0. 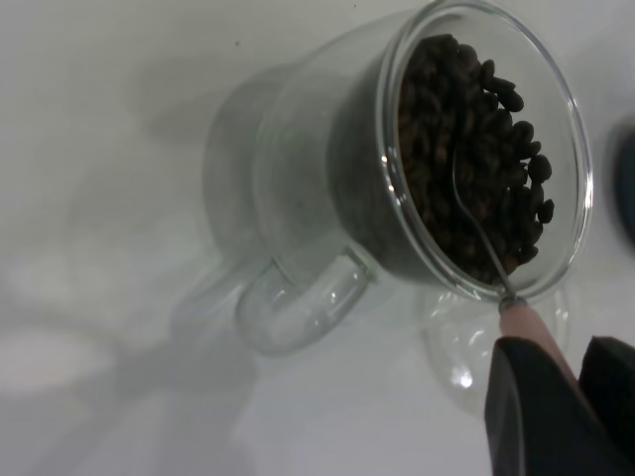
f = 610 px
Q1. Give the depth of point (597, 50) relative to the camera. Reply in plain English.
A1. Maybe 36.8 centimetres.

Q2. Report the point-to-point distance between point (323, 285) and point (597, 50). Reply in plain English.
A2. About 29.0 centimetres.

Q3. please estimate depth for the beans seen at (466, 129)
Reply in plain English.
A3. It's 18.6 centimetres away.

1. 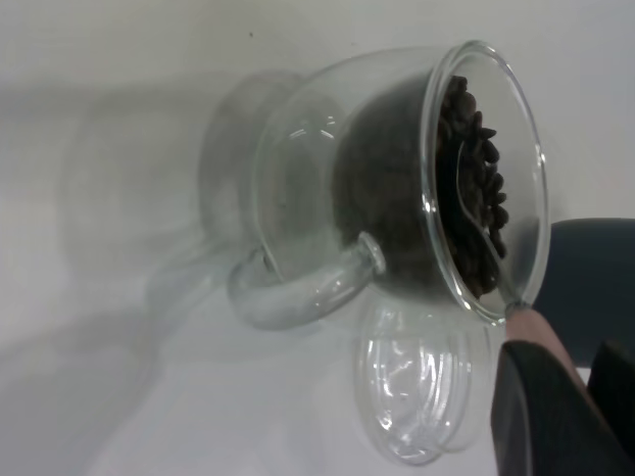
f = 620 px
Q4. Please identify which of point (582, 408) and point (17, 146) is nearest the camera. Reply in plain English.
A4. Point (582, 408) is closer.

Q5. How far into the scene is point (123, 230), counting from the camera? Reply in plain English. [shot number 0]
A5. Roughly 19.6 centimetres from the viewpoint.

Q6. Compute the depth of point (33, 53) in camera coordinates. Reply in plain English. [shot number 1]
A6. Approximately 17.5 centimetres.

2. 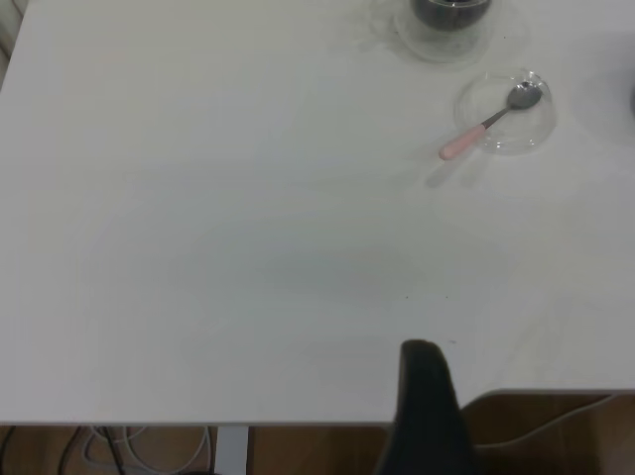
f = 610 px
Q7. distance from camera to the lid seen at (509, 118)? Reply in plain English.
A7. About 56.0 centimetres from the camera.

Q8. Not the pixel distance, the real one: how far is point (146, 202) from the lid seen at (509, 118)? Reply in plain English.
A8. Just about 33.6 centimetres.

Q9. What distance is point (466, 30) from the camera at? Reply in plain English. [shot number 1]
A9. That's 37.4 centimetres.

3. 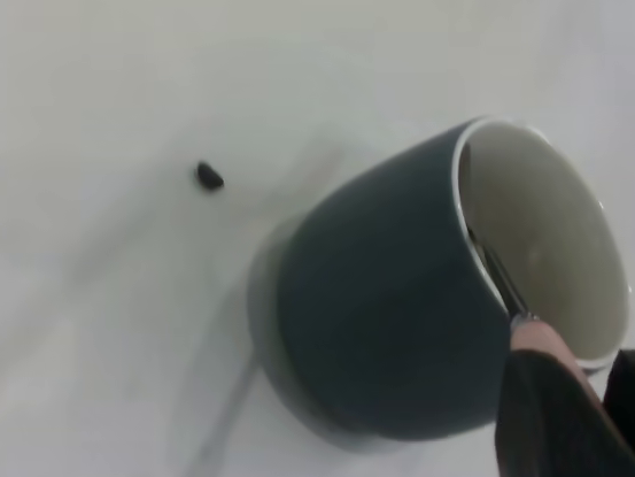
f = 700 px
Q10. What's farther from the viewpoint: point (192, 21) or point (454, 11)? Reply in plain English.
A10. The farther one is point (454, 11).

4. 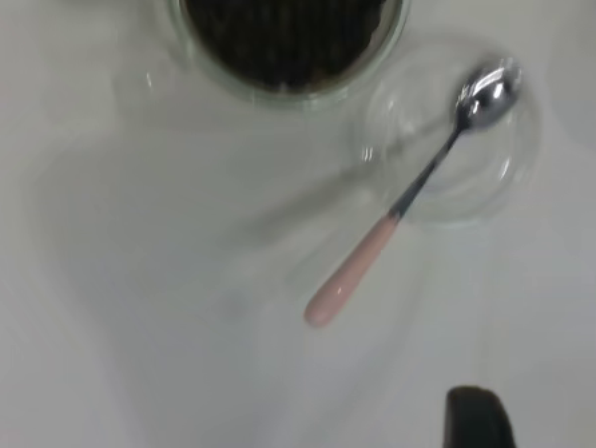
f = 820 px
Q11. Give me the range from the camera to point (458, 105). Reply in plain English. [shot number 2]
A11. It's roughly 56.8 centimetres from the lens.

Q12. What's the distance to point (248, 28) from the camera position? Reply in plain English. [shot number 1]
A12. About 23.8 centimetres.

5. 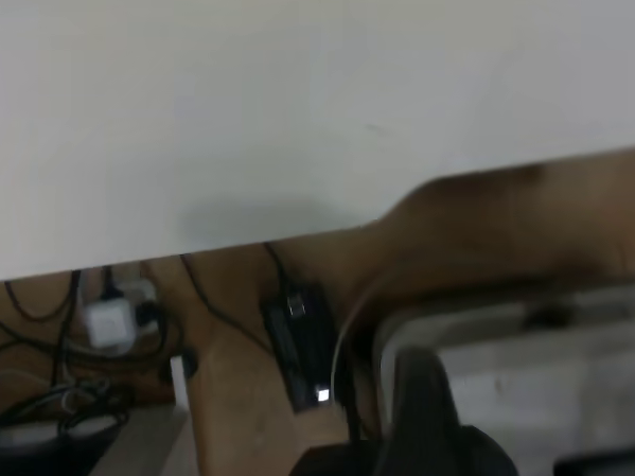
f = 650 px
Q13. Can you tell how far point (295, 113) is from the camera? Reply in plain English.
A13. The camera is 43.3 centimetres from point (295, 113).

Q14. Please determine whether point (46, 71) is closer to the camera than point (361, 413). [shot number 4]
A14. Yes.

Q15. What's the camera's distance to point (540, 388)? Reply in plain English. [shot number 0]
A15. 10.5 centimetres.

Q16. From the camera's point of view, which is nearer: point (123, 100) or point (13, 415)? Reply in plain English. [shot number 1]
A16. I'd say point (13, 415).

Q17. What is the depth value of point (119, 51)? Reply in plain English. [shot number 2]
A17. 60.3 centimetres.

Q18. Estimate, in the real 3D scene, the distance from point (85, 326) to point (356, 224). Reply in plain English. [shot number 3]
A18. Roughly 8.8 centimetres in a straight line.

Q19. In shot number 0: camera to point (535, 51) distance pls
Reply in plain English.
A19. 19.8 centimetres, roughly.

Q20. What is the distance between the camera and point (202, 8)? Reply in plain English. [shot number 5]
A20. Depth: 42.2 centimetres.

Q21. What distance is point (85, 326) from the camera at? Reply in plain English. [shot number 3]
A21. The depth is 21.3 centimetres.

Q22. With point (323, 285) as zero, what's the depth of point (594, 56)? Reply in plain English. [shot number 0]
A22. Something like 20.0 centimetres.

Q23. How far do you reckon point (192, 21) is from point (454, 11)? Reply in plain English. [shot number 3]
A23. I'd say 20.3 centimetres.

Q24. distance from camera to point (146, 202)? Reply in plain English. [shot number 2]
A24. It's about 53.4 centimetres away.

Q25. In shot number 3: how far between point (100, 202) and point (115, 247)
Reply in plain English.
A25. Looks like 1.6 centimetres.

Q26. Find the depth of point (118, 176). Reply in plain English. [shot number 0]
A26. 19.7 centimetres.

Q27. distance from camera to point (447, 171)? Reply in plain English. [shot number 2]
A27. Roughly 54.0 centimetres from the viewpoint.

